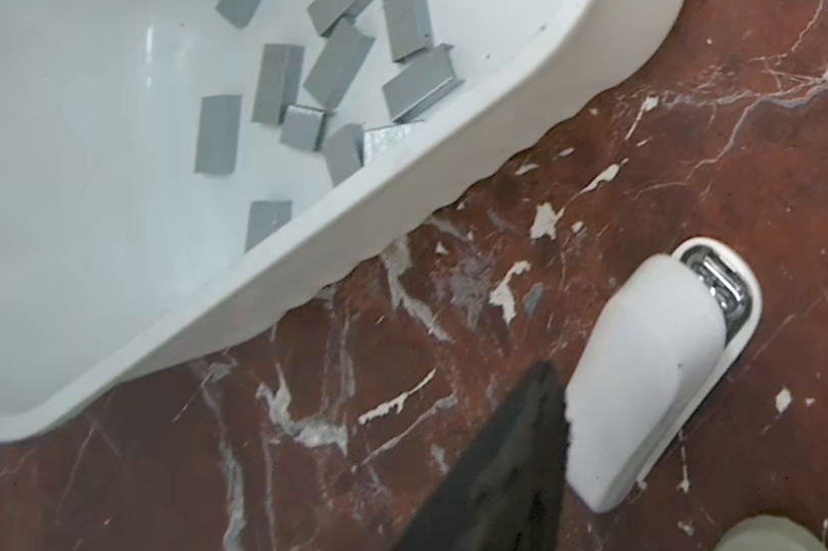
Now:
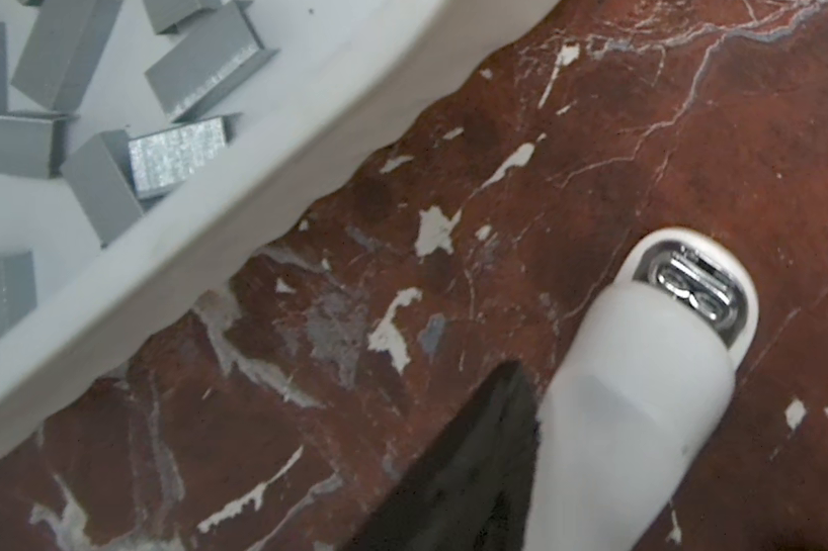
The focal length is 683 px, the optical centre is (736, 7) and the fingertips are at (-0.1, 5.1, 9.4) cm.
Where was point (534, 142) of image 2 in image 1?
[619, 164]
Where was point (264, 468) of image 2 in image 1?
[408, 382]
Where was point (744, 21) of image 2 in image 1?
[773, 91]
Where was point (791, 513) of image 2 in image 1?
[772, 482]
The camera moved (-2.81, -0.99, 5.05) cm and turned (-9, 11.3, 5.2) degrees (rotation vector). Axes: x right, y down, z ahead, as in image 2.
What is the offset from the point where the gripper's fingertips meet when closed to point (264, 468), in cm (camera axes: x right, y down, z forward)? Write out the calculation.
Match in image 1: (408, 382)
Lens distortion: small
Corrected for the turn = (408, 382) rotated by (9, -11.3, -5.2) degrees = (292, 320)
Disparity in y = 320 − 468 = -148 px
Pixels from centre = 320 − 7 = 313 px
Depth = (focal length × move down − pixels from centre × move ahead) / disparity = (683 × (-0.99) − 313 × 5.05) / (-148) = (-676.17 − 1580.65) / (-148) = -2256.82 / (-148) = 15.2 cm
Right of the camera ≈ -10.5 cm
Down from the camera ≈ 9.6 cm
From the fingertips = (right, down, depth) − fingertips = (-10.5, 9.6, 15.2) − (-0.1, 5.1, 9.4) = (-10.4, 4.5, 5.8) cm
If I closed now, would that point be between the fingertips? no
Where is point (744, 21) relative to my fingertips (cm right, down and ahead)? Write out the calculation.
Match in image 1: (773, 91)
Lens distortion: small
Corrected for the turn = (773, 91) rotated by (9, -11.3, -5.2) degrees = (640, -14)
Disparity in x = 640 − 744 = -104 px
Pixels from centre = 640 − 736 = -96 px
Depth = (focal length × move right − pixels from centre × move ahead) / disparity = (683 × (-2.81) − (-96) × 5.05) / (-104) = (-1919.23 − (-484.8)) / (-104) = -1434.43 / (-104) = 13.8 cm
Right of the camera = (x − centre x) × depth / focal length = (744 − 736) × 13.8 / 683 = 0.2 cm
Down from the camera = (y − centre y) × depth / focal length = (21 − 7) × 13.8 / 683 = 0.3 cm
From the fingertips = (right, down, depth) − fingertips = (0.2, 0.3, 13.8) − (-0.1, 5.1, 9.4) = (0.3, -4.8, 4.4) cm
If I closed now, would that point be between the fingertips? no
